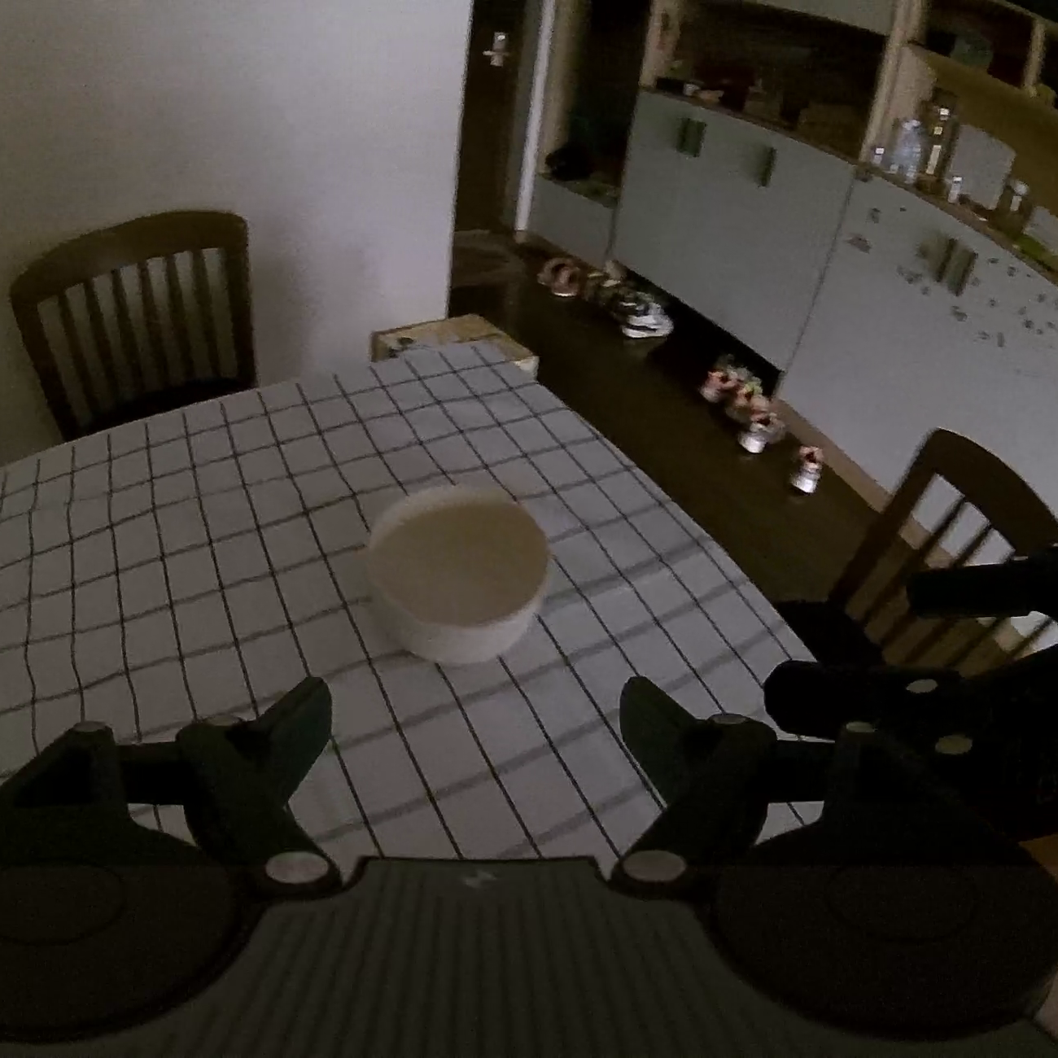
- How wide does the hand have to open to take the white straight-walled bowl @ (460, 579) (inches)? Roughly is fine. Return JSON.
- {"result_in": 4}
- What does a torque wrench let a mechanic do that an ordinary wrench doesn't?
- It lets them tighten a bolt to a specific set torque.
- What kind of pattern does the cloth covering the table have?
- A grid of dark lines
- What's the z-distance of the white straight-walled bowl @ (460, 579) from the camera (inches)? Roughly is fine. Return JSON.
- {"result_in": 14}
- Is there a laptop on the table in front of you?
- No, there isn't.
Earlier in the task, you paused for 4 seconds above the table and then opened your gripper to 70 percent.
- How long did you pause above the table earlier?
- 4 seconds
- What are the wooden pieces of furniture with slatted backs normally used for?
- They are chairs, used for sitting on.
